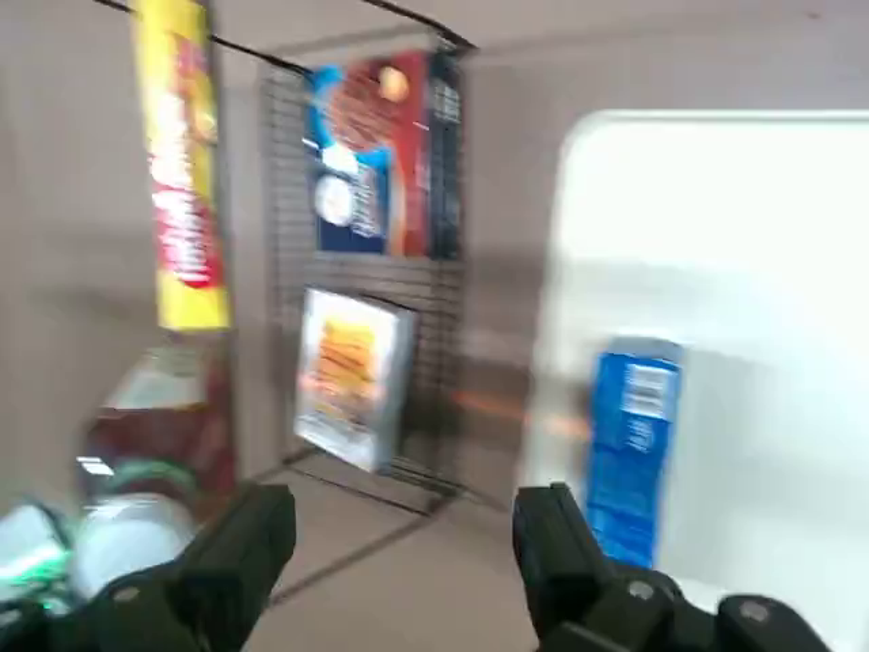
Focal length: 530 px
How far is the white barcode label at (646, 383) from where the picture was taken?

34.9 centimetres

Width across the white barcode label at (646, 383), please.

2.7 centimetres

